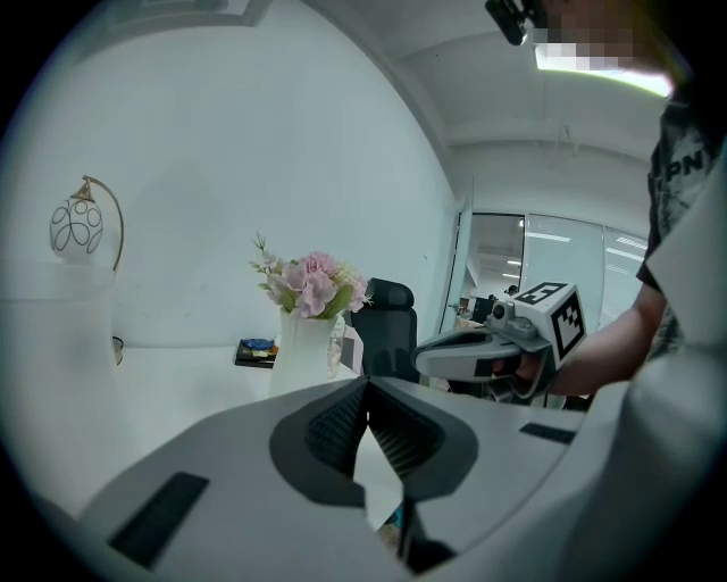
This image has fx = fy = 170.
(1) How far is it from the spot at [390, 227] over to the spot at [409, 196], in centimeters?
Solution: Just about 35.8 centimeters.
(2) what is distance of the spot at [417, 202] to the camera
In centimeters, please.
Solution: Maybe 121.5 centimeters.
(3) What depth would a depth sensor at the camera report for the spot at [408, 246], in centimeters?
Solution: Close to 120.9 centimeters.
(4) how much farther is the spot at [272, 233] compared to the spot at [224, 390]
In centimeters, please.
Solution: It's 22.4 centimeters deeper.
(5) How long would a straight line from the spot at [415, 213] to the spot at [408, 246] be, in centimeters?
Solution: I'd say 27.3 centimeters.
(6) From this vantage point, how far off is the spot at [415, 213], in centimeters?
Solution: Somewhere near 120.9 centimeters.
(7) So how far away from us is the spot at [390, 227] in this picture, in centimeters?
Solution: 100.3 centimeters.
